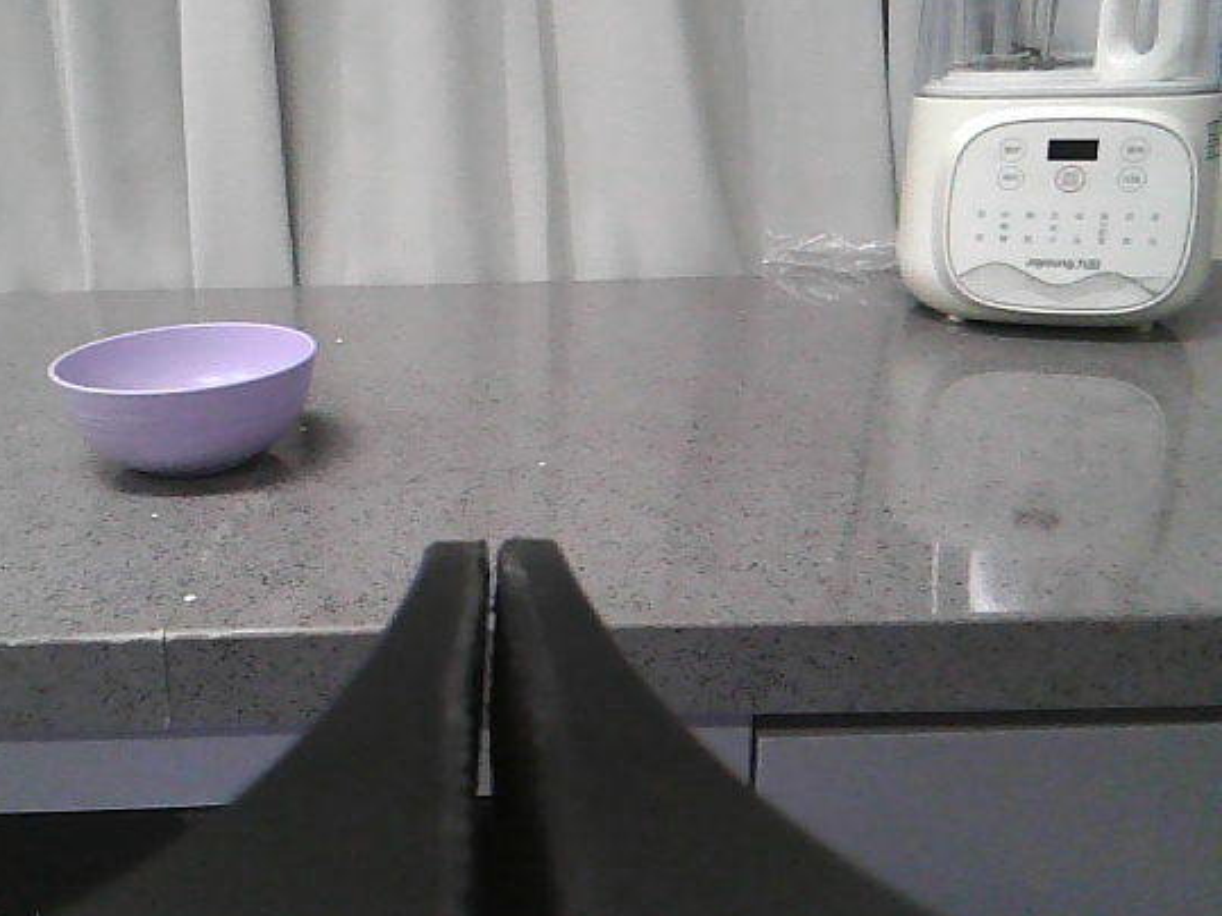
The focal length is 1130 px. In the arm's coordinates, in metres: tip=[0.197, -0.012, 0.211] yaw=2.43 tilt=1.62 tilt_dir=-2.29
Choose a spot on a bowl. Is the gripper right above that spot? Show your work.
Bowl: pixel (171, 400)
Where the gripper would land: below the picture
Error right in the picture ≈ -0.150 m
Error up in the picture ≈ 0.392 m
Picture right, in the arm's axes = (cos(yaw), sin(yaw)) = (cos(2.43), sin(2.43)) = (-0.757, 0.653)
Picture up, in the arm's axes = (-sin(yaw), cos(yaw)) = (-0.653, -0.757)
Move = error right × picture right + error up × picture up = -0.150 × (-0.757, 0.653) + 0.392 × (-0.653, -0.757) = (-0.142, -0.395) m
New position = tip + move = (0.197, -0.012) + (-0.142, -0.395) = (0.055, -0.407) m
Length of the move = √((-0.142)² + (-0.395)²) = 0.420 m
Lined up (within 0.02 m)? 0.420 ≥ 0.02, so no
